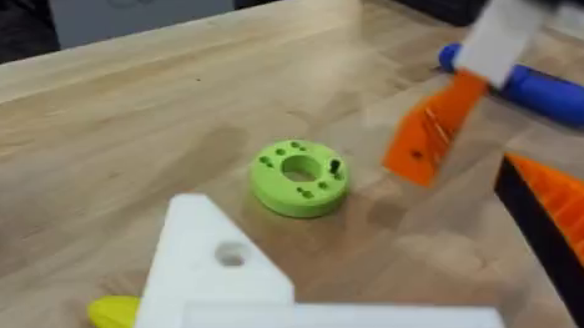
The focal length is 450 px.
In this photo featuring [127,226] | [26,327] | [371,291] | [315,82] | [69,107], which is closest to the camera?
[26,327]

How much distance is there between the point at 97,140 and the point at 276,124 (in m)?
0.183

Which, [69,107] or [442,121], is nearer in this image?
[442,121]

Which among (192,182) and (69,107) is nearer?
(192,182)

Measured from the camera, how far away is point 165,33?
64.6cm

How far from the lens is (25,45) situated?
2.137 m

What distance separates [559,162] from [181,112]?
1.353ft

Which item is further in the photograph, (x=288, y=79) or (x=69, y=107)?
(x=288, y=79)

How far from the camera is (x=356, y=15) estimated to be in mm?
759

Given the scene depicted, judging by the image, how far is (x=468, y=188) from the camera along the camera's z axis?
44.3cm

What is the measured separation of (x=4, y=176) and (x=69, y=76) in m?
0.175

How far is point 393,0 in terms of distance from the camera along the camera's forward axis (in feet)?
2.710

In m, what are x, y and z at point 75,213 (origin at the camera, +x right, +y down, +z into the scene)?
(-0.178, 0.041, 0.375)

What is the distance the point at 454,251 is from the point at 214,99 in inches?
12.05

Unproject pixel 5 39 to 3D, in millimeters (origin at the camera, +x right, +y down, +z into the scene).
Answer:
(-1380, -602, 2162)

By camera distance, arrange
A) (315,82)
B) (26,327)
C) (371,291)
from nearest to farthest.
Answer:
(26,327) < (371,291) < (315,82)

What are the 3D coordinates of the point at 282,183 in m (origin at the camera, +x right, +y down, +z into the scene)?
(-0.008, 0.017, 0.396)

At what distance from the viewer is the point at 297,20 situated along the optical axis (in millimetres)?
719

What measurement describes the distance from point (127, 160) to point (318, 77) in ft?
0.874

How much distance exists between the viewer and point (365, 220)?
1.312 ft

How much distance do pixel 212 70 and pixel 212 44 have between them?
0.074 metres

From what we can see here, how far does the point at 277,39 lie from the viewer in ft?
2.166

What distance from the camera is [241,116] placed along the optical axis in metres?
0.503
